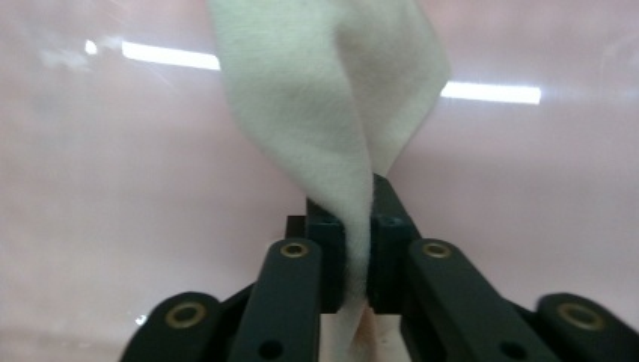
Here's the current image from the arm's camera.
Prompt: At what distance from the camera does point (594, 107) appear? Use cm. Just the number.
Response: 11

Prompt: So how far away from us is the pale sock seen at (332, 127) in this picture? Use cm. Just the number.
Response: 8

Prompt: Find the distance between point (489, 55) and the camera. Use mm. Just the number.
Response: 109

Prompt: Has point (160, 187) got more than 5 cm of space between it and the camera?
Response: yes

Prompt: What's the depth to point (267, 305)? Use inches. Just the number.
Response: 2

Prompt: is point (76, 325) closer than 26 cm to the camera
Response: yes

